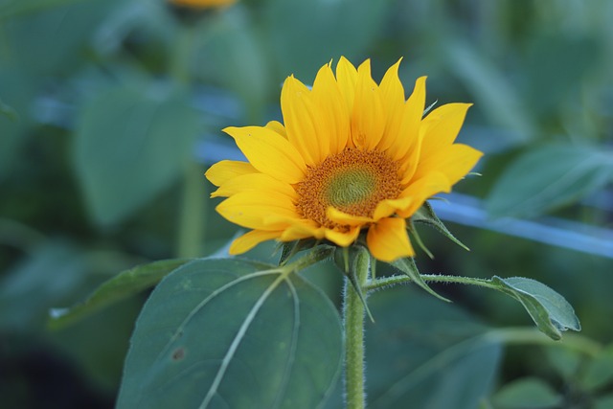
How far into the scene is the yellow petal at (392, 104), counting from the camera? I need it in cm.
59.0

How far into the scene is the flower center, counting from the camera? I need it in cm.
60.0

How far into the scene is the green stem at (427, 279), counting from the camera? I need it in cm.
57.4

How far into the scene is the small green leaf at (115, 291), counting from the camera? I need it in cm.
63.5

How far into the scene is the spot at pixel (258, 206), counting from the camera? I need it in cm.
56.5

How far into the scene is the spot at pixel (221, 281), counting from the camera? I need it in cm.
57.3

